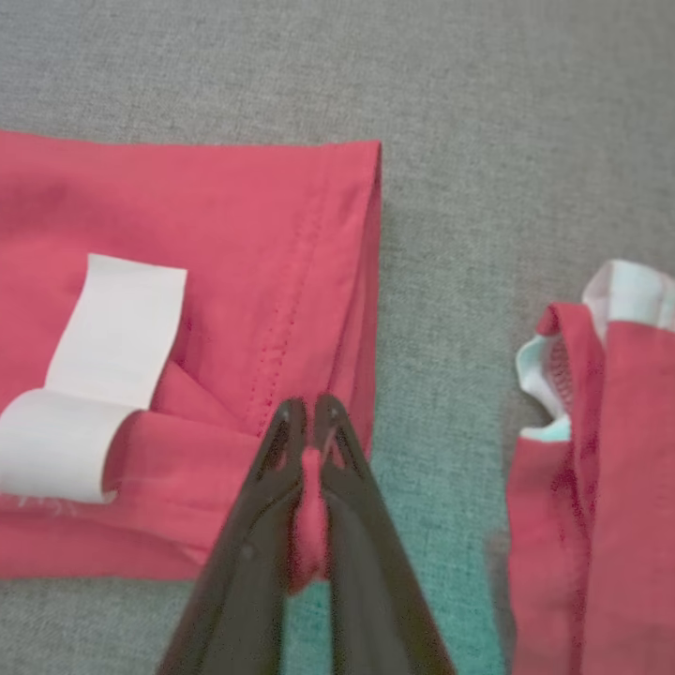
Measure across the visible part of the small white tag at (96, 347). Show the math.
Real size ≈ 6.1 cm
Endpoints: (40, 497), (130, 261)
Size in the image = sqrt((130 - 40)^2 + (497 - 261)^2) = 253 px
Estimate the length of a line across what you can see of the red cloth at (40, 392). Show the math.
Real size ≈ 12.3 cm
Endpoints: (40, 138), (40, 576)
Size in the image = 576 - 138 = 438 px
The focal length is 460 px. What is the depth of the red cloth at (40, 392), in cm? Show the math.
Distance = focal length * real size / size in the image = 460 * 12.3 / 438 = 12.9 cm
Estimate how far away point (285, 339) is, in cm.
11.2
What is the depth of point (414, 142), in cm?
14.7
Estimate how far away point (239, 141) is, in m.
0.148
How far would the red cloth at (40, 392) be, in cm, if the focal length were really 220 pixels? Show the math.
Distance = focal length * real size / size in the image = 220 * 12.3 / 438 = 6.2 cm
